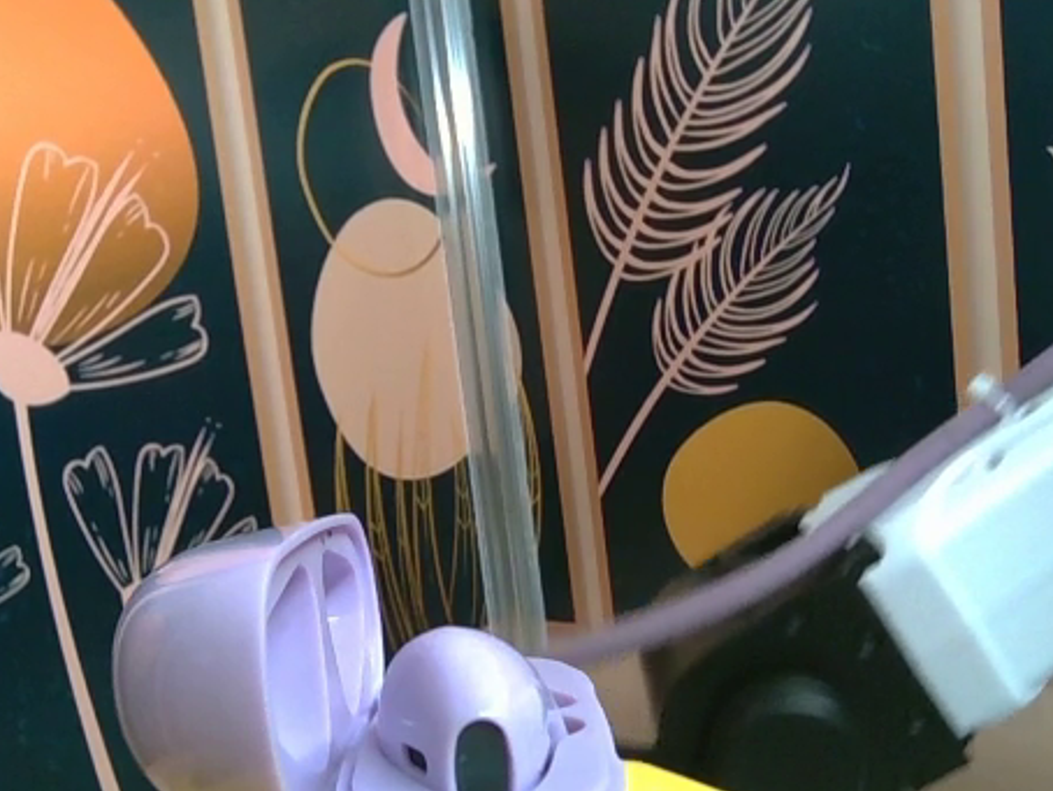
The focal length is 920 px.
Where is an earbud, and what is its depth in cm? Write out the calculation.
Pixel: (467, 715)
Opposite edges: (385, 674), (551, 757)
Apparent span = √((551 − 385)² + (757 − 674)²) = 186 px
Physical span ≈ 1.3 cm
Depth = focal length × physical span / apparent span = 920 × 1.3 / 186 = 6.4 cm
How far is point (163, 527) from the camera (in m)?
0.621
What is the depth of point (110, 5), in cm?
59.7
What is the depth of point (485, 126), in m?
0.858
